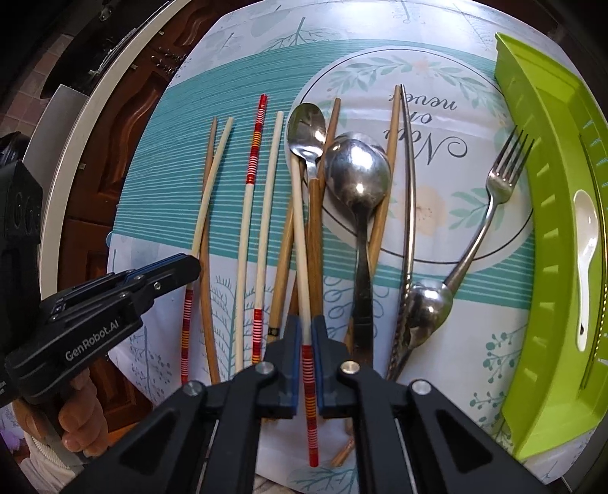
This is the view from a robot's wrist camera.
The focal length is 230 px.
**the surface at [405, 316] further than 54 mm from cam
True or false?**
True

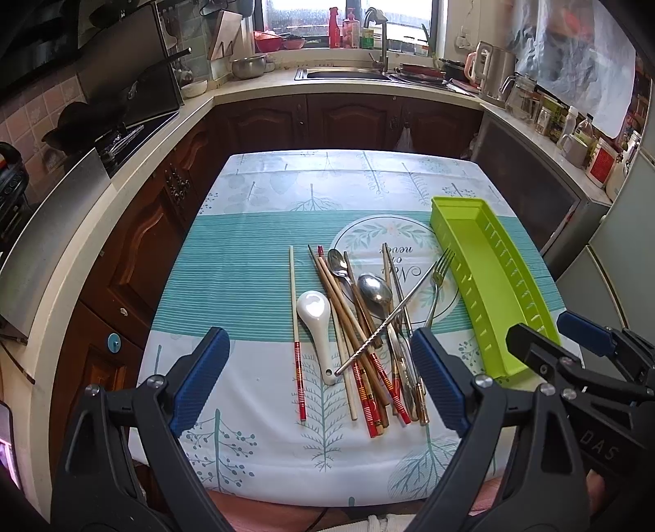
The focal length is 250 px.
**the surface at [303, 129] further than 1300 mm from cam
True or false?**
False

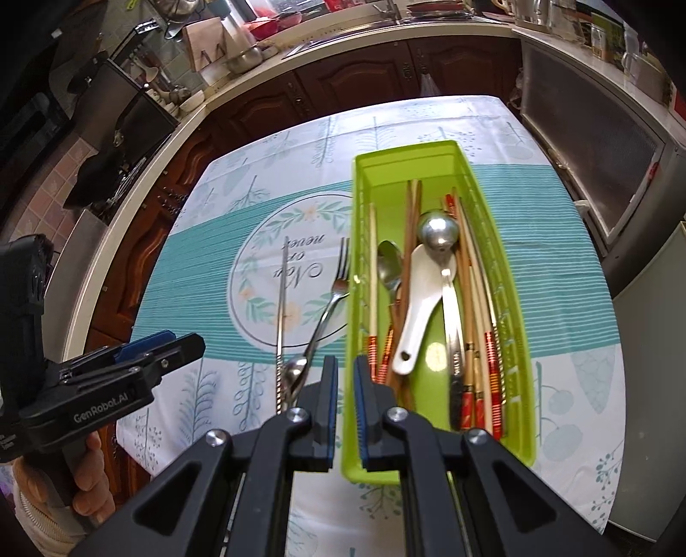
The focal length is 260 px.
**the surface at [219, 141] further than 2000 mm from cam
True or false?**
False

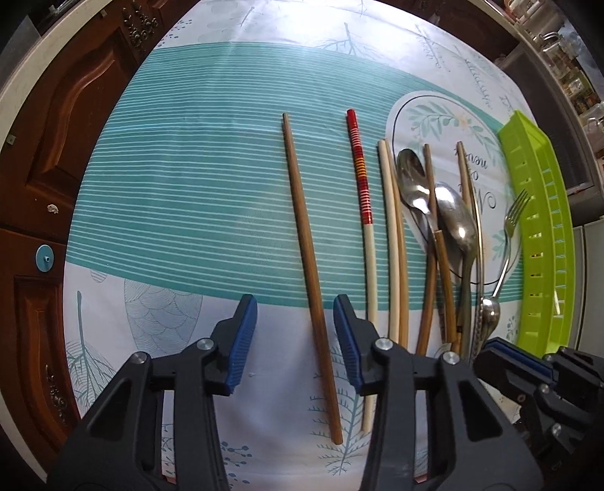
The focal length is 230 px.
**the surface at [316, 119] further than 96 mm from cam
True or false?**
True

